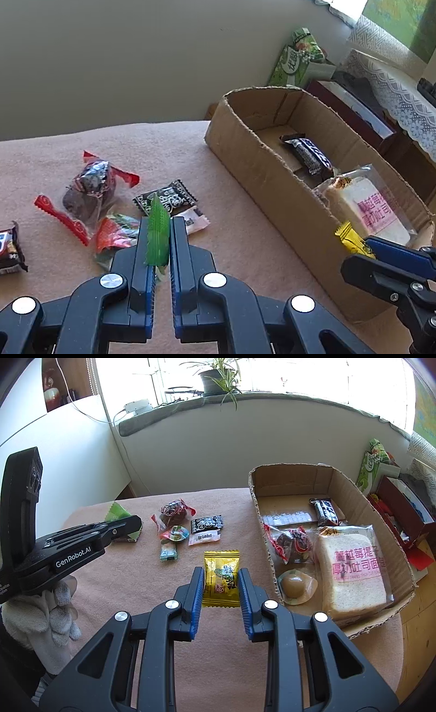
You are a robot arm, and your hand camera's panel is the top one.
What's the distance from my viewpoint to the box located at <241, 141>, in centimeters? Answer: 25.8 centimeters
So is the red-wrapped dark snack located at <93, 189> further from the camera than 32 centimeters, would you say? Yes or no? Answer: no
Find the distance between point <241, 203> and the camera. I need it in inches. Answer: 10.7 inches
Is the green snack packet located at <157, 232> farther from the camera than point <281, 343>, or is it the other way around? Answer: the green snack packet located at <157, 232>
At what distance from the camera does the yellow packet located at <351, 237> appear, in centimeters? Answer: 16.1 centimeters
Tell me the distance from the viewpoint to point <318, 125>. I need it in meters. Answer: 0.374 meters
